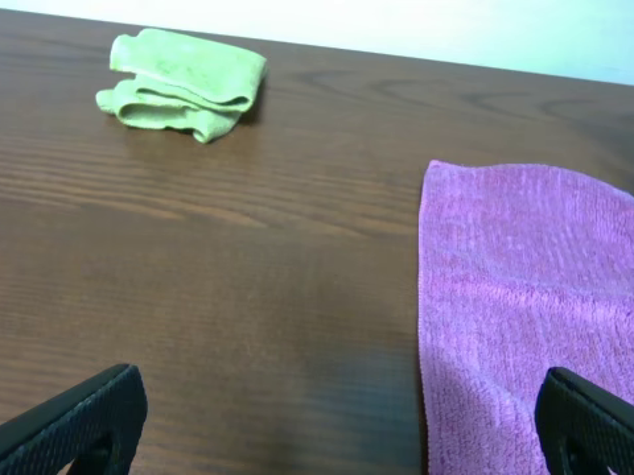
1. Would you say the cloth at (x=569, y=283) is less than 5 inches from the gripper's fingertips?
No
